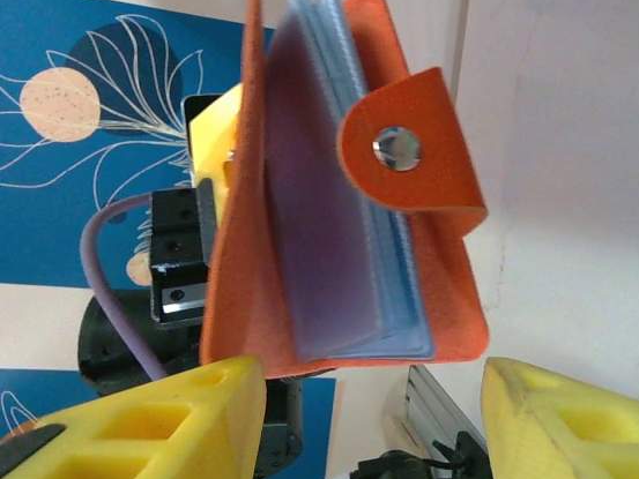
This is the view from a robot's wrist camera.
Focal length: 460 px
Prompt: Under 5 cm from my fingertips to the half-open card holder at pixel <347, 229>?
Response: Yes.

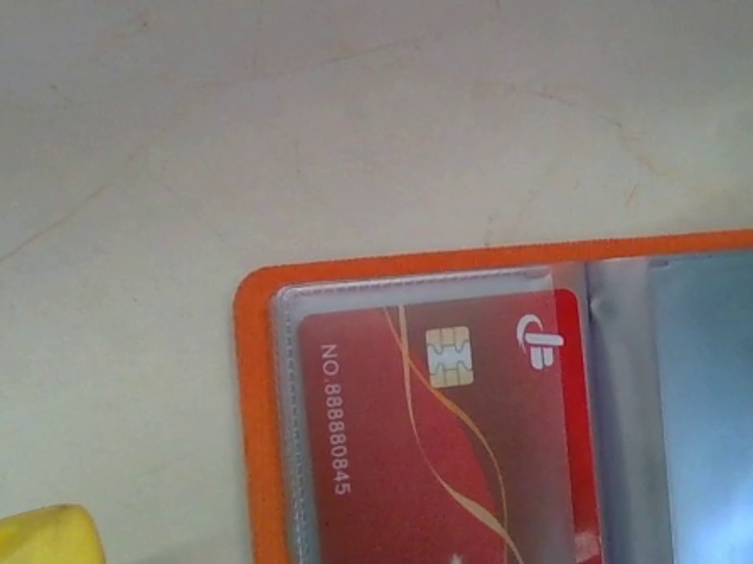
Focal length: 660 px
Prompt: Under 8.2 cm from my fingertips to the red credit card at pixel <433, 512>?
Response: Yes.

